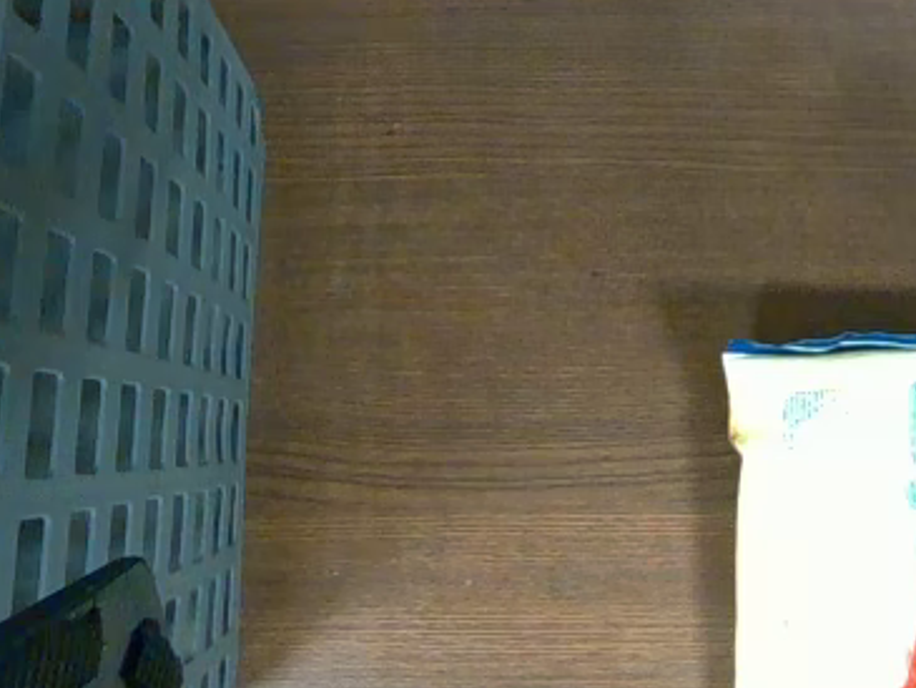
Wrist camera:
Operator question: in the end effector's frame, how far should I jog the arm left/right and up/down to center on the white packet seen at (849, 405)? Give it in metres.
0.130 to the right; 0.136 down
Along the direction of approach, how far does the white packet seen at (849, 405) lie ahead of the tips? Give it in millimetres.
255
